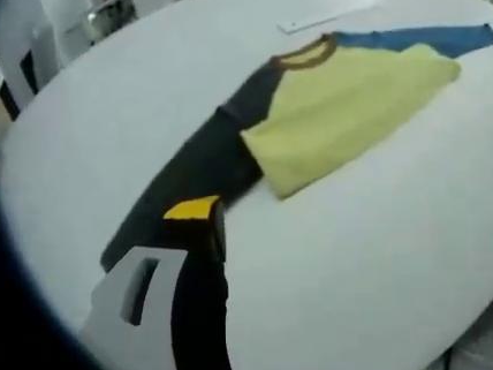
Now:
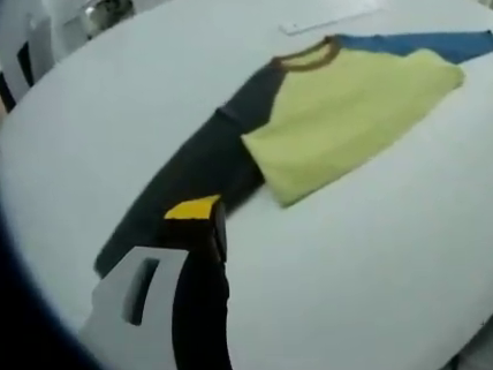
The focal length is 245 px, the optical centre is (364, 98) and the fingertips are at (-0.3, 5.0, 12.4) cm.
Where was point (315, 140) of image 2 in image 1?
[311, 134]
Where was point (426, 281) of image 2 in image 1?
[422, 273]
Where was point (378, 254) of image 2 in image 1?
[373, 245]
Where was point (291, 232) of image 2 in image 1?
[289, 224]
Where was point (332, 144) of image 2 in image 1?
[329, 138]
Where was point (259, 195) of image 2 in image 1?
[257, 188]
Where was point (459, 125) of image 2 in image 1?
[455, 118]
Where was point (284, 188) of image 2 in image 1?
[281, 181]
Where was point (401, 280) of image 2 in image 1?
[397, 272]
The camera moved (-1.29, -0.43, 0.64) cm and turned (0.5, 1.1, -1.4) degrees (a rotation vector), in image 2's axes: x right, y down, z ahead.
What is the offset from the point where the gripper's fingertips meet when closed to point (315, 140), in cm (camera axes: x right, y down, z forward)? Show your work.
In image 1: (311, 134)
Lens distortion: too large to triangulate
Depth by eye ~ 30.4 cm
Right of the camera = (x - centre x) * depth / focal length = (315 - 364) * 30.4 / 245 = -6.1 cm
Down from the camera = (y - centre y) * depth / focal length = (140 - 98) * 30.4 / 245 = 5.2 cm
From the fingertips = (right, down, depth) - fingertips = (-6.1, 5.2, 30.4) - (-0.3, 5.0, 12.4) = (-5.8, 0.2, 18.0) cm
Between the fingers? no
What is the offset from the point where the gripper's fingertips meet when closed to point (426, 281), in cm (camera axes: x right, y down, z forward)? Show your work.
In image 1: (422, 273)
Lens distortion: too large to triangulate
Depth by eye ~ 18.4 cm
Right of the camera ~ 6.1 cm
Down from the camera ~ 18.0 cm
From the fingertips = (right, down, depth) - fingertips = (6.1, 18.0, 18.4) - (-0.3, 5.0, 12.4) = (6.4, 13.0, 6.0) cm
Between the fingers? no
